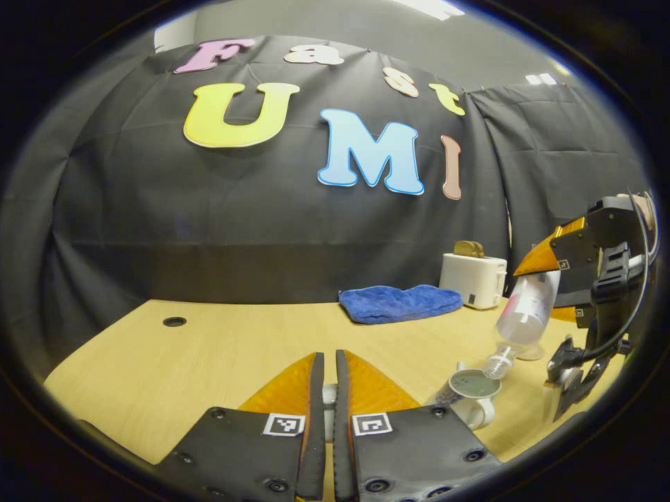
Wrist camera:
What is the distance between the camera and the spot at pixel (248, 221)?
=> 54.9 centimetres
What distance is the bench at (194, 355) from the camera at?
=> 28.0 centimetres
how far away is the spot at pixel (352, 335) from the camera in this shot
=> 43.4 centimetres
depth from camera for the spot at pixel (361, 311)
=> 51.4 centimetres
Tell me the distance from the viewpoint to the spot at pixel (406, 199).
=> 70.9 centimetres
